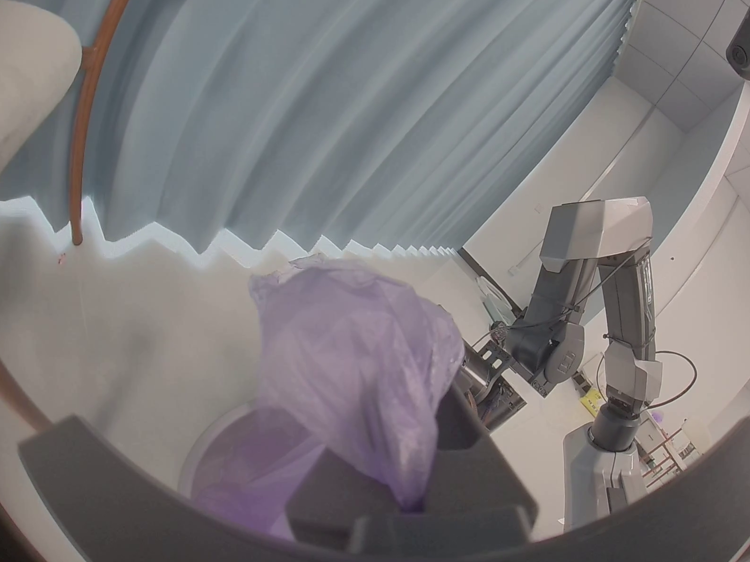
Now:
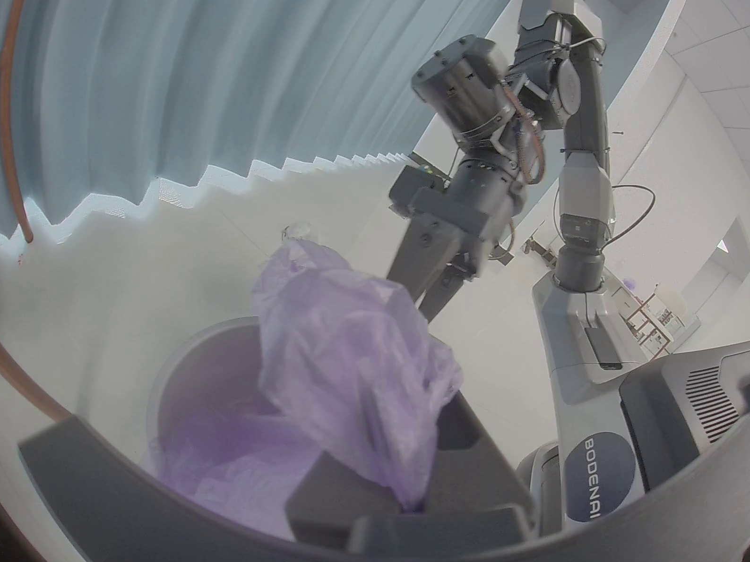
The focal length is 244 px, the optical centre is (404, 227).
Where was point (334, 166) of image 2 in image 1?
[390, 255]
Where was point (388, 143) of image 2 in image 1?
[443, 238]
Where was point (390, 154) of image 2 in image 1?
[442, 248]
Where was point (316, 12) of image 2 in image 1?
[417, 119]
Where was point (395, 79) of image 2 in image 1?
[465, 184]
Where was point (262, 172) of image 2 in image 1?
[324, 249]
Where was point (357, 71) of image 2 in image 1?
[435, 174]
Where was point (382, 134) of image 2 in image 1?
[440, 230]
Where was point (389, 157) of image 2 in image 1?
[440, 251]
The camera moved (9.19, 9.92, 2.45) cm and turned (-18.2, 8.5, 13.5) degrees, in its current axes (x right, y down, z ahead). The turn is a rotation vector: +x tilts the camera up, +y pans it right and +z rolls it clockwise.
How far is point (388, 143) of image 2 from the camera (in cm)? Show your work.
In image 1: (443, 238)
Lens distortion: small
Corrected for the turn = (443, 238) rotated by (18.2, -8.5, -13.5) degrees = (400, 154)
Shift in x = 400 − 388 = 12 px
Pixels from centre = 400 − 404 = -4 px
Depth = (focal length × move right − pixels from centre × move ahead) / shift = (244 × 9.19 − (-4) × 2.45) / 12 = (2242.36 − (-9.8)) / 12 = 2252.16 / 12 = 187.7 cm
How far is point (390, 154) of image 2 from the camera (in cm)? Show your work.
In image 1: (442, 248)
Lens distortion: small
Corrected for the turn = (442, 248) rotated by (18.2, -8.5, -13.5) degrees = (401, 165)
Shift in x = 401 − 390 = 11 px
Pixels from centre = 401 − 404 = -3 px
Depth = (focal length × move right − pixels from centre × move ahead) / shift = (244 × 9.19 − (-3) × 2.45) / 11 = (2242.36 − (-7.35)) / 11 = 2249.71 / 11 = 204.5 cm
